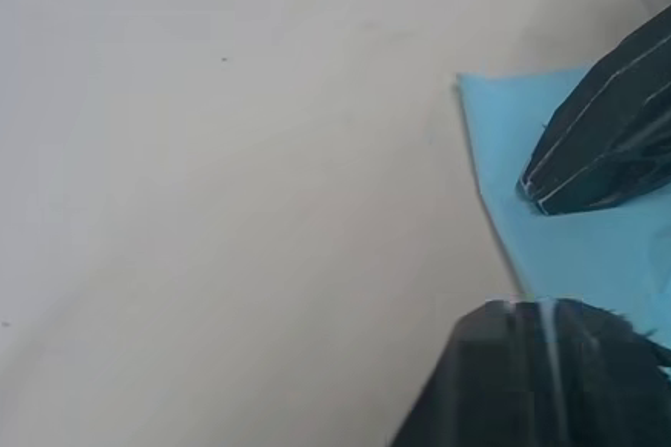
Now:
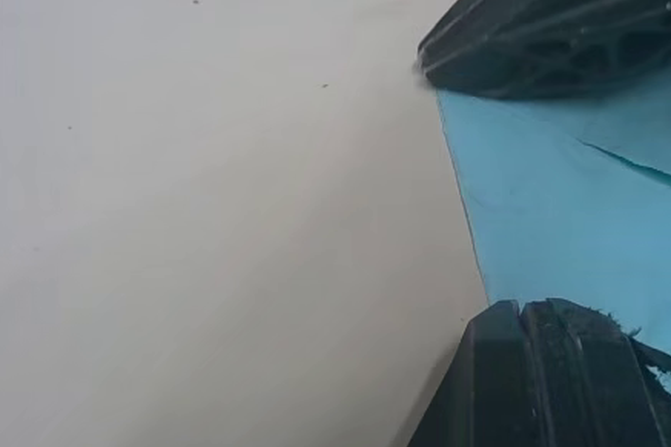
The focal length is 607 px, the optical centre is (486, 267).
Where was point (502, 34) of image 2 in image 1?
moved
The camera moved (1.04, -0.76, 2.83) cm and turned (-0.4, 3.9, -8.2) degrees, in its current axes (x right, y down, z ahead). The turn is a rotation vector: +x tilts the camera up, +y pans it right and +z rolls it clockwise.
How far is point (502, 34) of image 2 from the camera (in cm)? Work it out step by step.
In image 1: it moved, so can't triangulate
Depth by eye ≈ 11.0 cm
